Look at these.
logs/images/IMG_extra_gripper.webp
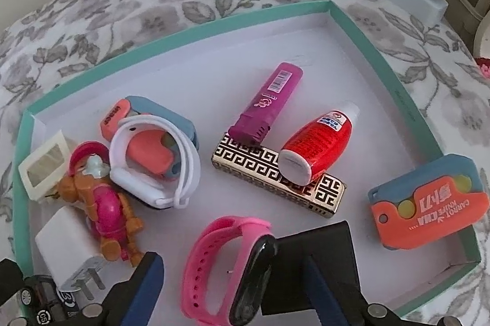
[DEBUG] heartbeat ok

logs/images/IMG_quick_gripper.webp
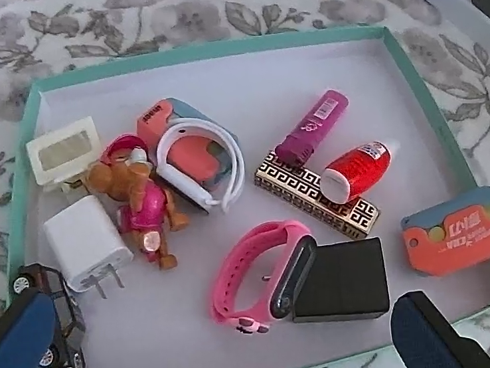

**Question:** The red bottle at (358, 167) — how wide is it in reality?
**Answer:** Around 1.0 inches across.

